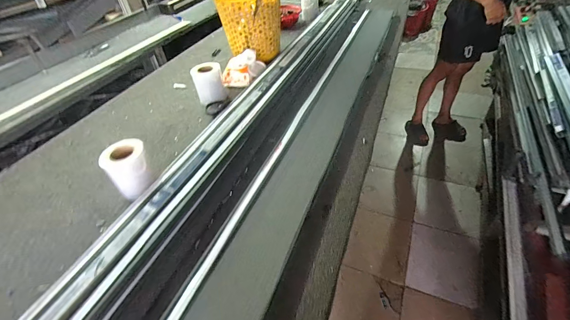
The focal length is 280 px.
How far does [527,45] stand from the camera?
1.461 metres

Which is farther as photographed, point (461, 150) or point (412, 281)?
point (461, 150)

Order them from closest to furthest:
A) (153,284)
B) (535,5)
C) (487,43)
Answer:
(153,284) < (487,43) < (535,5)

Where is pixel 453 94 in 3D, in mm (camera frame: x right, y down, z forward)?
(1225, -476, 2046)

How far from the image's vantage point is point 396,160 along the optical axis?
197.4 cm

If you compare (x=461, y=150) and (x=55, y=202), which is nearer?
(x=55, y=202)

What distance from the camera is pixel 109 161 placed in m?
0.553

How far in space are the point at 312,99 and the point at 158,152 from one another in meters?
0.437

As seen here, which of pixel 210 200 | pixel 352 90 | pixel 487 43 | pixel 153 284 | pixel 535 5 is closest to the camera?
pixel 153 284

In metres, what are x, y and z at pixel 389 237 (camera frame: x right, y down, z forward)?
(0.563, 0.419, 1.515)

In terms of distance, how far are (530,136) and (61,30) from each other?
2231 mm

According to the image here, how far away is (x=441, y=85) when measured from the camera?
2.031m

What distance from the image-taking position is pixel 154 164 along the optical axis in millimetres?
680

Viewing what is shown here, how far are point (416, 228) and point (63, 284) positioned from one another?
159.7cm

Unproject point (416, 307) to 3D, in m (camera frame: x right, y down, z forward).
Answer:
(0.613, 0.691, 1.315)

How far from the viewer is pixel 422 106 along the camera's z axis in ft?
6.666

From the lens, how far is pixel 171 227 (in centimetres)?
50.2

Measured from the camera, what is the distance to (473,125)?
6.924 ft

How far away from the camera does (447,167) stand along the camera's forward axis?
6.204 feet

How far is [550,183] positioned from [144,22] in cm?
222.5

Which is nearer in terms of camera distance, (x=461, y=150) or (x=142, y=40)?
(x=142, y=40)

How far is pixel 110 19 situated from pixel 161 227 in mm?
1808

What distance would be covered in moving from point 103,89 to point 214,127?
4.038 ft
